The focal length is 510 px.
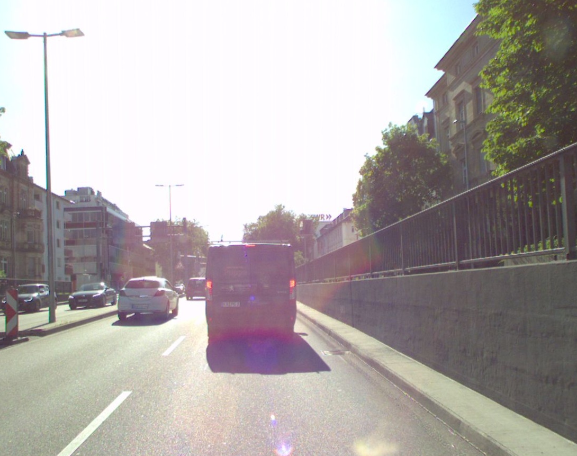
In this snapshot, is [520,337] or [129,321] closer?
[520,337]

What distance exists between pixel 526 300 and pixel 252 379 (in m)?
3.91

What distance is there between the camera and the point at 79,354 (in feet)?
30.7

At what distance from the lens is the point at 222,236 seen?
452 inches

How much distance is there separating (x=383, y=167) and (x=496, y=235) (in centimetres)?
3492

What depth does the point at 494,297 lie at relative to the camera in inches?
212

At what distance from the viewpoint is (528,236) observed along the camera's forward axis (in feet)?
17.8

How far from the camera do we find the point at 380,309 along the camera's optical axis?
9.87 meters

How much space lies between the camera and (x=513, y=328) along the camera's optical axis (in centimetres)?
504

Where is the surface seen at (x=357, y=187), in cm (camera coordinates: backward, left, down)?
(-4194, -528, -303)

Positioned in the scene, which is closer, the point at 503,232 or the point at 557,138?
the point at 503,232

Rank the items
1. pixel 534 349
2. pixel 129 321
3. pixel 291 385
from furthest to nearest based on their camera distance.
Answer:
pixel 129 321 > pixel 291 385 > pixel 534 349

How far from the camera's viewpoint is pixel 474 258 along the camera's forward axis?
6.68 meters

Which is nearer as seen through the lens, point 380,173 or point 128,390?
point 128,390

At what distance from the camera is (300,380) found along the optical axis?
7.12 metres

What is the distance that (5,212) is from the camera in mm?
55970

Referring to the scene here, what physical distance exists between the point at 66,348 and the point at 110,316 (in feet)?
26.6

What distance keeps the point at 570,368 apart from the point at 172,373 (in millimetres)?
5421

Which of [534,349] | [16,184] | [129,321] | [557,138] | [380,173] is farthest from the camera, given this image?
[16,184]

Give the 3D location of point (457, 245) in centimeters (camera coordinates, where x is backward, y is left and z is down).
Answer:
(-714, -224, 26)

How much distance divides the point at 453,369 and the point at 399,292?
7.47ft

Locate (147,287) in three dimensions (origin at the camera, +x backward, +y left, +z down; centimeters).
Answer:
(-1635, 466, 195)

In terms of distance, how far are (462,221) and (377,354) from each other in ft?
8.83
